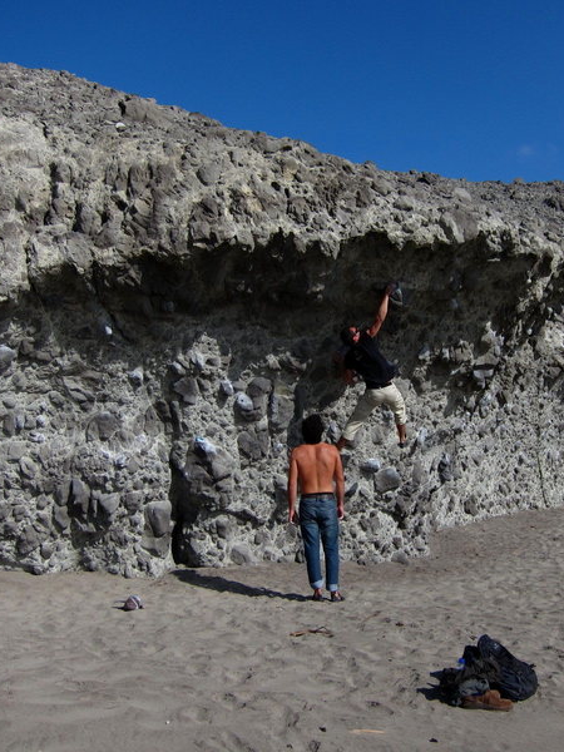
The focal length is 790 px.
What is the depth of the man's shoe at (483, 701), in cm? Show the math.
Edges: (463, 699), (514, 703)
Physical size parallel to the image plane ~ 24.8 cm
Size in the image = sqrt((514 - 463)**2 + (703 - 699)**2) = 51 px
Depth = focal length * physical size / size in the image = 790 * 24.8 / 51 = 384.2 cm
